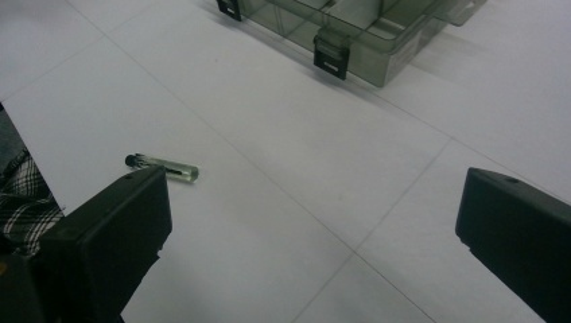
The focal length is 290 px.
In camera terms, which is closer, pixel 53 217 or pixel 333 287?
pixel 333 287

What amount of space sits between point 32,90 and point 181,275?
0.230 meters

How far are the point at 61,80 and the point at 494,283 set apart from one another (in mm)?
349

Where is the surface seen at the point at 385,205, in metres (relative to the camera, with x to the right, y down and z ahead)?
(0.056, 0.025, 0.163)

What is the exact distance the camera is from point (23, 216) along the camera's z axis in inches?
10.06

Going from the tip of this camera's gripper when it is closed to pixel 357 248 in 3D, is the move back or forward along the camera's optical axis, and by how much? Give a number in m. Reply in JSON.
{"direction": "forward", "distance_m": 0.042}

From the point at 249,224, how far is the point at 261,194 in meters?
0.019

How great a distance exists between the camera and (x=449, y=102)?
19.0 centimetres

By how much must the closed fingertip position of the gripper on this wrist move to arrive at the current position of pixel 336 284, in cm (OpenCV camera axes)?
(1.7, 5.6, 3.5)

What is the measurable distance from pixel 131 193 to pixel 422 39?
20.2 centimetres

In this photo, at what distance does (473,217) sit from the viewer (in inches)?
3.36

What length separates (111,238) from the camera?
0.204 ft

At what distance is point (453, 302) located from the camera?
0.449 feet

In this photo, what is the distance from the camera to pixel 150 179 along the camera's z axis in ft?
0.264

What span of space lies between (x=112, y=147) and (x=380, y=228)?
0.191 meters

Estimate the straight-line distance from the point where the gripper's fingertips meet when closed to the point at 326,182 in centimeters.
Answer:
6.5

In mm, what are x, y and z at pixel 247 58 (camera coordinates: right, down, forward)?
(-31, -84, 238)

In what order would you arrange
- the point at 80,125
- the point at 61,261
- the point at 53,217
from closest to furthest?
the point at 61,261 < the point at 80,125 < the point at 53,217

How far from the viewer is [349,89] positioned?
20.7cm

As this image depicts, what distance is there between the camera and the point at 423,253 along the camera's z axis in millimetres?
149

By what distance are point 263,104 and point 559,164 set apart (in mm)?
181

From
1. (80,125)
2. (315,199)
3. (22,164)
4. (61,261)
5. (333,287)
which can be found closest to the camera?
(61,261)

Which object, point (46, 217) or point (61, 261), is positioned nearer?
point (61, 261)

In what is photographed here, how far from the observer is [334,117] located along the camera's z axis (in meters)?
0.197

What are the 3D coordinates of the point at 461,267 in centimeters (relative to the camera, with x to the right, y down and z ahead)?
(8.7, 5.2, 14.3)

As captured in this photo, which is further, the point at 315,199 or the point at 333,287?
the point at 315,199

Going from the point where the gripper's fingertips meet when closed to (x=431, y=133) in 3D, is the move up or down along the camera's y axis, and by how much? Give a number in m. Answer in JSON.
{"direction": "up", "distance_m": 0.023}
